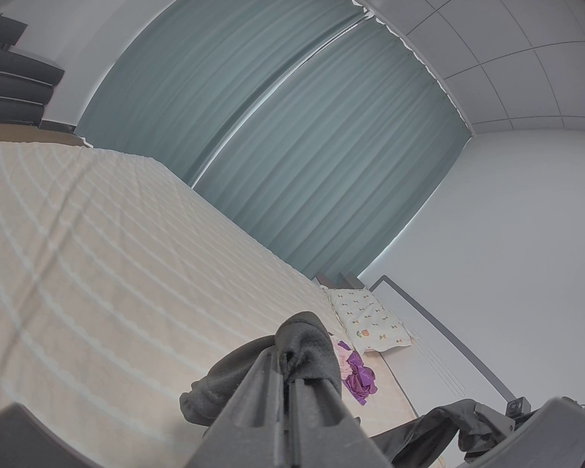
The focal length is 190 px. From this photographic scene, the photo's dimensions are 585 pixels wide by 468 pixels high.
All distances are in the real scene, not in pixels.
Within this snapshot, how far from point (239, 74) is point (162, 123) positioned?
78.2cm

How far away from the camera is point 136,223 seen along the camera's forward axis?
0.513m

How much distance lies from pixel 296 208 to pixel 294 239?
0.282 meters

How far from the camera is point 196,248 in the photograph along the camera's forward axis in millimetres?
681

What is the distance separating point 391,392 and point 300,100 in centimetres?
215.0

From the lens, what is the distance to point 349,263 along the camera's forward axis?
6.366 ft

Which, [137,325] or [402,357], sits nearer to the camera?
[137,325]

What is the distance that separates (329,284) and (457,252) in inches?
45.50

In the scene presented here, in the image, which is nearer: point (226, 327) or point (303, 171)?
point (226, 327)

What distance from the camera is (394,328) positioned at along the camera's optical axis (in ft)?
3.525

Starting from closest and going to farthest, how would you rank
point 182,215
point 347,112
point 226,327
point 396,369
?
point 226,327
point 182,215
point 396,369
point 347,112

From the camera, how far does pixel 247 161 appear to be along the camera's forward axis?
61.84 inches

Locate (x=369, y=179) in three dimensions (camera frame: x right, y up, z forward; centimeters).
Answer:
(71.1, 51.6, 172.7)

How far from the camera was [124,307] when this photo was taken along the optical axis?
284 millimetres

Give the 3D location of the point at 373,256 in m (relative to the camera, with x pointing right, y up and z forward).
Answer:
(0.844, -0.223, 1.941)

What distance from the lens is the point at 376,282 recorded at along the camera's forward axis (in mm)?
1645

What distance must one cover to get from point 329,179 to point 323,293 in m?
0.973

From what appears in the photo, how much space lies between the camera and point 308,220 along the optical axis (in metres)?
1.758

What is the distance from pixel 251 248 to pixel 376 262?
1.322 m

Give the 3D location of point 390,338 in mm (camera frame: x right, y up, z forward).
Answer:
(609, -625, 1016)

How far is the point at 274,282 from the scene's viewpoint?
0.982 m

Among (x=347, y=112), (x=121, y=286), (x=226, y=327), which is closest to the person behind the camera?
(x=121, y=286)
